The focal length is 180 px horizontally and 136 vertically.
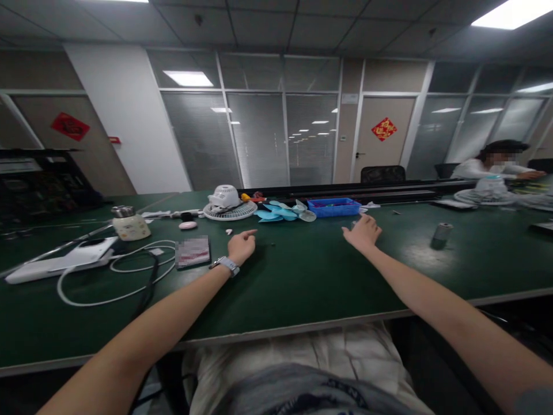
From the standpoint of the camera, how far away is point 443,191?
38.61 inches

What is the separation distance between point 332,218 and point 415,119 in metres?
3.59

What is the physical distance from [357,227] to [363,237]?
1.74 inches

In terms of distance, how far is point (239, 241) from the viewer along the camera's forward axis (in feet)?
1.48

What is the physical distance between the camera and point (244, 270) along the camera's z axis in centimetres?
40.3

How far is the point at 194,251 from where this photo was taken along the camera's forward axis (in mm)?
497

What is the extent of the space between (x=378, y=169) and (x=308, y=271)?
1529mm

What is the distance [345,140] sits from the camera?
3.03 m

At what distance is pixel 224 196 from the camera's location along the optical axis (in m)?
0.70

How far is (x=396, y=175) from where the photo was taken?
1.58 meters

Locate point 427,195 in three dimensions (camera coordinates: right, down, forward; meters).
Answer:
(0.769, -0.079, 0.857)

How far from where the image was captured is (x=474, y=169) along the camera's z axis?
149.9cm

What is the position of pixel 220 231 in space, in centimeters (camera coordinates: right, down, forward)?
(-19.6, 11.4, 66.6)

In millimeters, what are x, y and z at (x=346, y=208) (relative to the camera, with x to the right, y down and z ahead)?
(282, 4, 701)

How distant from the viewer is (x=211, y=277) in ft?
1.06
